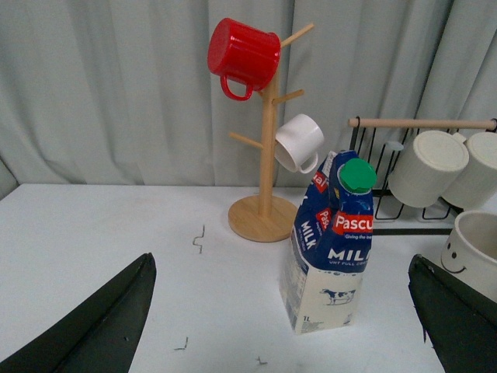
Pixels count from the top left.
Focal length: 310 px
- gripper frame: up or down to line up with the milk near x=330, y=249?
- down
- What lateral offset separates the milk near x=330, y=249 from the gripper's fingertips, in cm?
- right 6.6 centimetres
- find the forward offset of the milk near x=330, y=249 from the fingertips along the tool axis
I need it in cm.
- 14.3 centimetres
